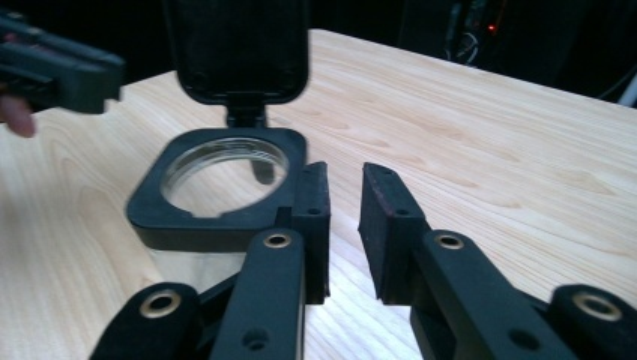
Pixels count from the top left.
the spot at (98, 335) depth (mm) = 175
the spot at (476, 230)–the spot at (274, 152) distance (mm) = 151
viewer distance to the spot at (274, 152) (mm) = 163
lens-to-spot at (173, 321) distance (mm) = 53
measured distance the spot at (443, 26) to the spot at (173, 321) (mm) = 1580
the spot at (164, 108) ↔ the spot at (574, 195) distance (mm) = 408
